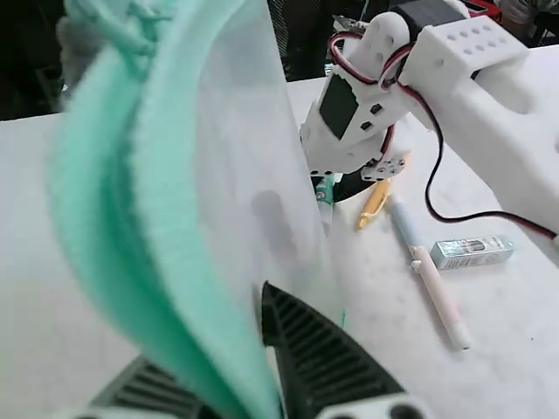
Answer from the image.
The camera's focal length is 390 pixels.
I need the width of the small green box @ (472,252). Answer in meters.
roughly 0.020 meters

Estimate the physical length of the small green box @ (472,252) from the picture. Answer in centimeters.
roughly 6.1 centimeters

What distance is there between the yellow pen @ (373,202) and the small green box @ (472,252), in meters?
roughly 0.086 meters

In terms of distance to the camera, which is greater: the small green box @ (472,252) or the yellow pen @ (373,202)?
the yellow pen

